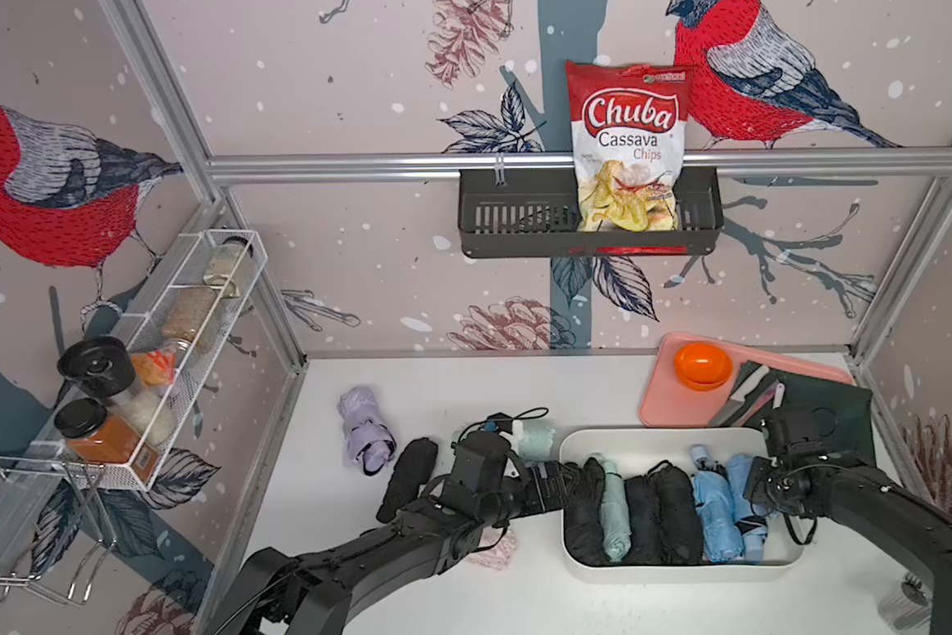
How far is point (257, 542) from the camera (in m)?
0.977
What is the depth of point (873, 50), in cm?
85.1
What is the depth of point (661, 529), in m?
0.918
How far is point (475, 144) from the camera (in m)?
0.959
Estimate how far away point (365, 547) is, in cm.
55.5
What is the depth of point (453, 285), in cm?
117.9
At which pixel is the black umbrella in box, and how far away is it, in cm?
(582, 513), 92.6 cm
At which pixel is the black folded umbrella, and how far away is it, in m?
(650, 524), 0.924 m
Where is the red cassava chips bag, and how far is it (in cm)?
(630, 120), 82.7 cm
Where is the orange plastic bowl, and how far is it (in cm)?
(698, 368), 115.0 cm
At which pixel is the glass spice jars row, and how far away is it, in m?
(189, 318), 0.779 m
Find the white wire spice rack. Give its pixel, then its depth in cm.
(125, 404), 65.7 cm
